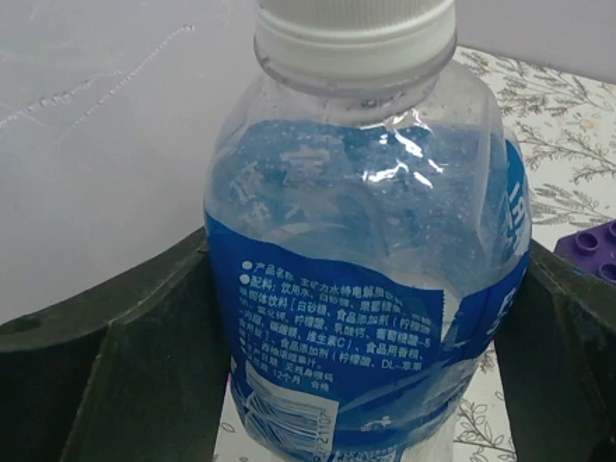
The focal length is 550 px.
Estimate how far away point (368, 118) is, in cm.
8.8
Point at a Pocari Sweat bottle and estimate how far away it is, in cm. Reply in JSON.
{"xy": [368, 219], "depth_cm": 9.0}
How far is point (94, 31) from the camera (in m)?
0.195
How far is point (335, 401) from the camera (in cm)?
10.5
